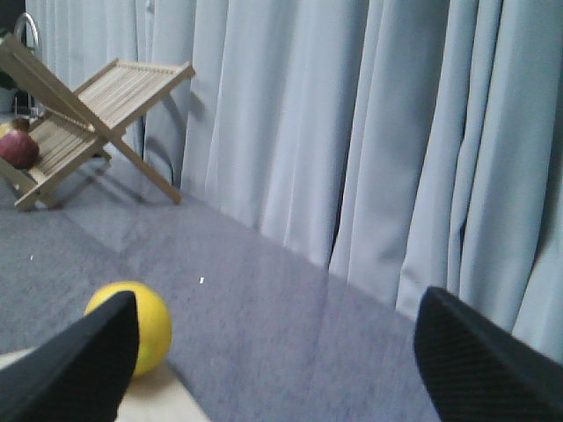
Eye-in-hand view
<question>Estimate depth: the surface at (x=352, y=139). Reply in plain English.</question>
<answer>Approximately 60 cm.</answer>
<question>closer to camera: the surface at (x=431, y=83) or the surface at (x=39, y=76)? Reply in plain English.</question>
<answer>Going with the surface at (x=431, y=83).</answer>
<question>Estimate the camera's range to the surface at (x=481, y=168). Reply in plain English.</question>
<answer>Depth: 46 cm.</answer>
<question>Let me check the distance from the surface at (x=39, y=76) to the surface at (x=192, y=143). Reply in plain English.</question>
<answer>Somewhere around 31 cm.</answer>
